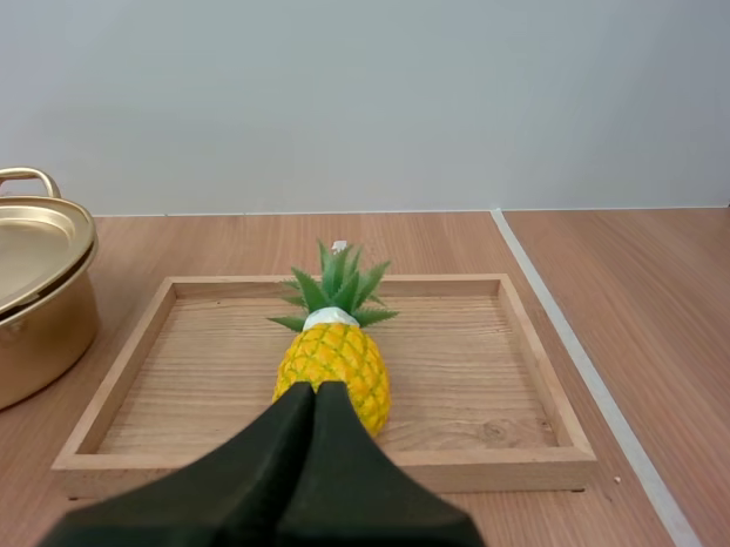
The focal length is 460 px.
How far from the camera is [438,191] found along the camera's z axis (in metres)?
0.475

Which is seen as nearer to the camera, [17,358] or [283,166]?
[17,358]

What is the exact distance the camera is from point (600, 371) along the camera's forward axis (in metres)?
0.297

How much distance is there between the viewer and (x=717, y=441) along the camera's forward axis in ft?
0.828

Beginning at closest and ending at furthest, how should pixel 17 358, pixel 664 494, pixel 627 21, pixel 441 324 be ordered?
pixel 664 494
pixel 17 358
pixel 441 324
pixel 627 21

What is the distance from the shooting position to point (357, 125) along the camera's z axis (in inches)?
16.92

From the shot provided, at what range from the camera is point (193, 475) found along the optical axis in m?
0.065

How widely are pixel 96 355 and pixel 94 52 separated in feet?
0.844

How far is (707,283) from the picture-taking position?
1.245 feet

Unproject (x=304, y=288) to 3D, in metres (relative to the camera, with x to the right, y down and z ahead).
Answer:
(-0.037, 0.009, 0.281)

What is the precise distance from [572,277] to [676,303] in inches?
3.14

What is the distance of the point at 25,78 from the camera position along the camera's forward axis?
0.394m

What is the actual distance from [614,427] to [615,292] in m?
0.144

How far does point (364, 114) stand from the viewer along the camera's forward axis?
42.4cm

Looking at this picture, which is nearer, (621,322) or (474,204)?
(621,322)

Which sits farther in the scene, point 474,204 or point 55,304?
point 474,204

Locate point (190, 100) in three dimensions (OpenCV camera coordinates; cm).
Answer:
(-15.7, -15.6, 41.1)

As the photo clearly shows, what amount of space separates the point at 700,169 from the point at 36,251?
0.593 m

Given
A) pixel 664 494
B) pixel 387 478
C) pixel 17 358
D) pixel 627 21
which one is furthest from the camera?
pixel 627 21

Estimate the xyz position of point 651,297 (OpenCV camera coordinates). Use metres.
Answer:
(0.232, 0.019, 0.363)

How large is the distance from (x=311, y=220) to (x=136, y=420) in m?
0.268

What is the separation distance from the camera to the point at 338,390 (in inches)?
4.33

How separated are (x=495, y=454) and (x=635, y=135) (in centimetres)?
37.5
